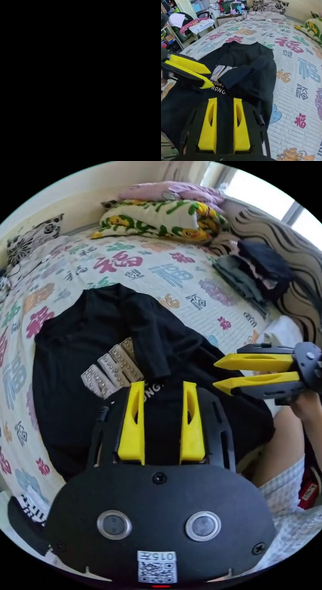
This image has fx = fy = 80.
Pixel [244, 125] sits 7.0 cm from the camera.
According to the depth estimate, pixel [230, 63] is 40.7 cm from the camera.
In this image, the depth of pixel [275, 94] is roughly 28.1 cm.
